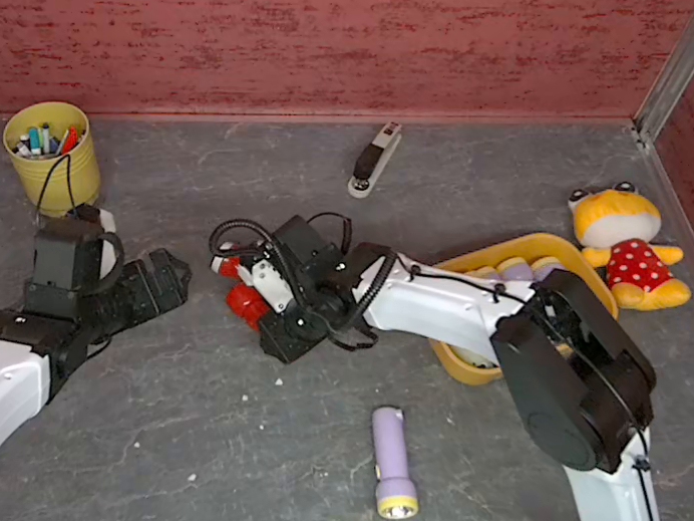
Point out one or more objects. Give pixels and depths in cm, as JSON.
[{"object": "purple flashlight front", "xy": [396, 495], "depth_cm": 82.0}, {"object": "black beige stapler", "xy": [372, 161], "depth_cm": 111.6}, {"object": "orange plush toy", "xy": [617, 227], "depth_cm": 103.5}]
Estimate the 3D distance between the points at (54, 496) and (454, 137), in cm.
80.5
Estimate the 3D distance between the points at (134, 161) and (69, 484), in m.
0.510
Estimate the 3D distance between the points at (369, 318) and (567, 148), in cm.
66.6
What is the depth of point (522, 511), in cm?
84.2
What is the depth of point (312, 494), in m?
0.852
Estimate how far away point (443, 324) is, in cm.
62.2
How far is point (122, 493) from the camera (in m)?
0.849
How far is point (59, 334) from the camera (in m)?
0.628
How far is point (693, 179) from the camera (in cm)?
116.8
